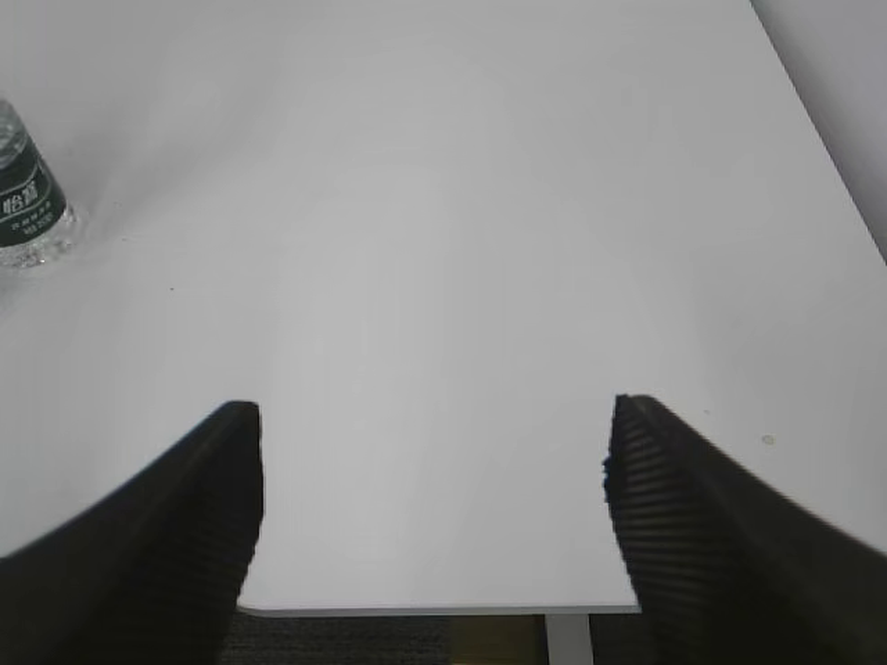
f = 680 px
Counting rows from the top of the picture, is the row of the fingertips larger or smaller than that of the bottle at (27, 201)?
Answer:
Larger
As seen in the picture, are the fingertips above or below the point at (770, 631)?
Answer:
Above
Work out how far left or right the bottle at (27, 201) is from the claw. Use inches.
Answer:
Left: 9in
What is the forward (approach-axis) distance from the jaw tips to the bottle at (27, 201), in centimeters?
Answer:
Approximately 30cm
